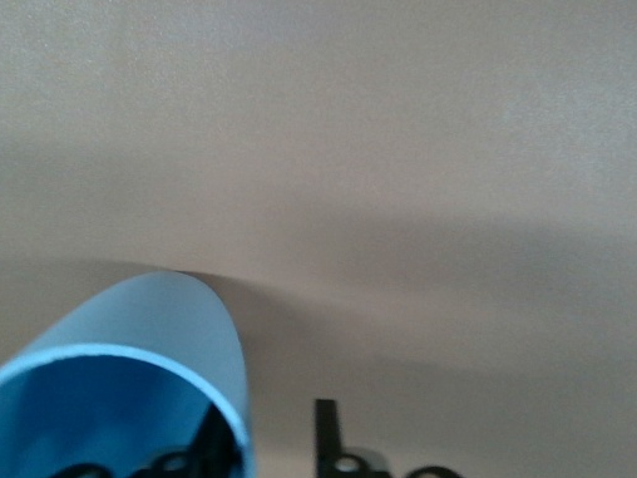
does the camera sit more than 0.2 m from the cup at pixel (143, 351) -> No.
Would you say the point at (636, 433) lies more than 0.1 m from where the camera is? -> Yes.
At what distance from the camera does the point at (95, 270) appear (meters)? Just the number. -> 0.217
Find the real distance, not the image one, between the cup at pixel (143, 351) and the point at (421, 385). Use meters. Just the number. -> 0.152
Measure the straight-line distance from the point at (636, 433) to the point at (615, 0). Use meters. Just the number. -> 0.201
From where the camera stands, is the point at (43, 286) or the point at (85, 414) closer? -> point at (85, 414)
